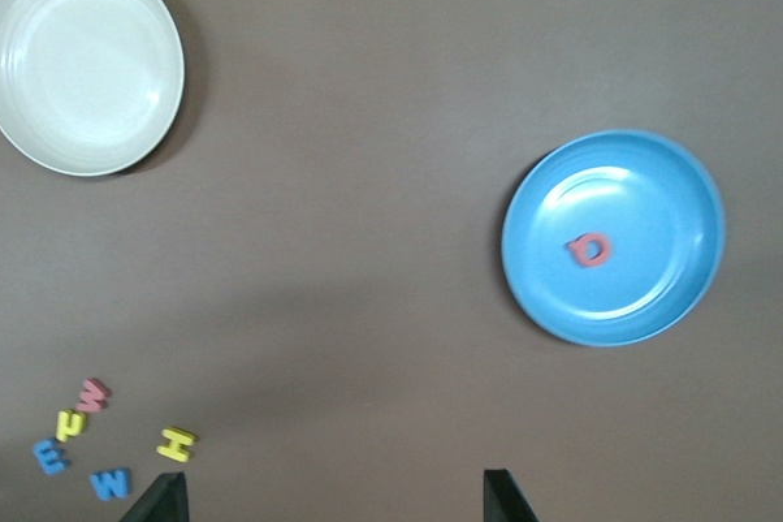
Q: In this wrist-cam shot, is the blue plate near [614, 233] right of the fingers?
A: Yes.
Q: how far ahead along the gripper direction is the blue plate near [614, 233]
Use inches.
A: About 12.6 inches, forward only.
